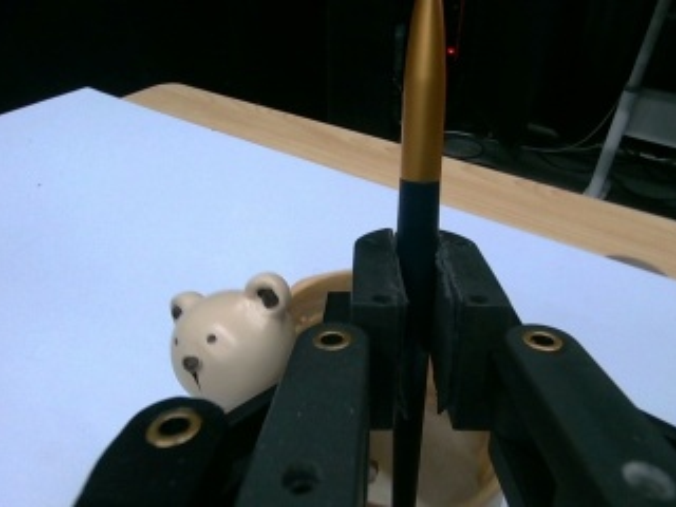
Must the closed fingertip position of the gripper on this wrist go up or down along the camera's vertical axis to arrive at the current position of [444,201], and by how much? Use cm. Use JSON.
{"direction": "up", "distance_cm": 4.5}

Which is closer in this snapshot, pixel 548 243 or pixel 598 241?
pixel 548 243

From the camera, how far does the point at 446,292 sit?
82 mm

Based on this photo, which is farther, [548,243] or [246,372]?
[548,243]

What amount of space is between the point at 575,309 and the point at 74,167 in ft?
1.215

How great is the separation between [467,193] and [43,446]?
0.298 metres

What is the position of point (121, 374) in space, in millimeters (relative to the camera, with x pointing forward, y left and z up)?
(214, 97, -55)

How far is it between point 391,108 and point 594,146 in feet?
2.595

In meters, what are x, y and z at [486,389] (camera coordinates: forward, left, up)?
(0.076, -0.025, -0.023)

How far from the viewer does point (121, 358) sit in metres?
0.222

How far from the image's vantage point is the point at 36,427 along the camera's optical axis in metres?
0.196

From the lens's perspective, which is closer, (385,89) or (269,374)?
(269,374)

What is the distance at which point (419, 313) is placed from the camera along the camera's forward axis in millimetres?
94

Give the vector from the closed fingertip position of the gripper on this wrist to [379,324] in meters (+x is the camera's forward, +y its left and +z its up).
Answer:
(-0.036, 0.010, -0.005)

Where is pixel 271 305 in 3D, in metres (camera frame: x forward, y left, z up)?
(0.097, 0.014, -0.011)

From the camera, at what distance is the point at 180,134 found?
0.414m

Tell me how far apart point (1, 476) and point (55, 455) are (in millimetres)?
18

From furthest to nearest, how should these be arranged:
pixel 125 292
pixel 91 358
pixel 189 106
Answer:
pixel 189 106 > pixel 125 292 > pixel 91 358

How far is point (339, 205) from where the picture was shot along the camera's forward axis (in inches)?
12.27

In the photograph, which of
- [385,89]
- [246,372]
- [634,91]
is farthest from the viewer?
[385,89]

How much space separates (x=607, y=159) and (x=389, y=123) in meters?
0.715

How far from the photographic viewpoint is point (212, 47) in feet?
4.470

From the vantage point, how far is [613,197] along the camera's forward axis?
1.524 meters

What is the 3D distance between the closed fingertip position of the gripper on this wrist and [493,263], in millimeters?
163

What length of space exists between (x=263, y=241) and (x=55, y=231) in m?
0.137

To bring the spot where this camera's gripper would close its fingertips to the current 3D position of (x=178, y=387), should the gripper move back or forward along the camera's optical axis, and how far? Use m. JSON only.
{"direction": "forward", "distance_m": 0.094}

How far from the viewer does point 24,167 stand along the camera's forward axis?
14.80 inches
